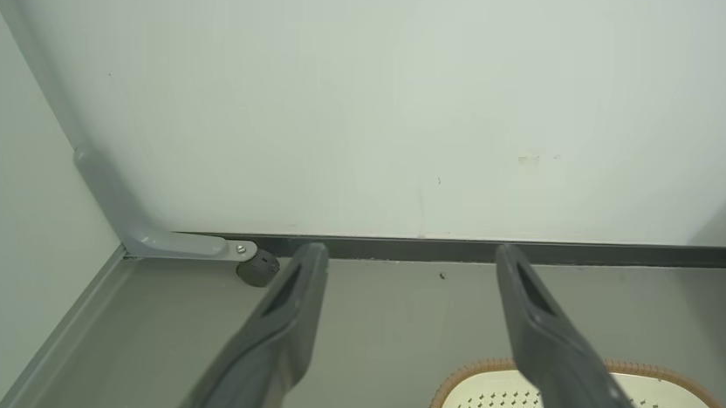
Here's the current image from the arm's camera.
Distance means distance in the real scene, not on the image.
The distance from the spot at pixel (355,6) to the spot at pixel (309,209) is 0.31 m.
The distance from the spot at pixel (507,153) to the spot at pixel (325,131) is 0.26 m.
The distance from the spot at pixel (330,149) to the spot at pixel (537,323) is 0.55 m.
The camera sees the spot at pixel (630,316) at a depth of 0.60 m.
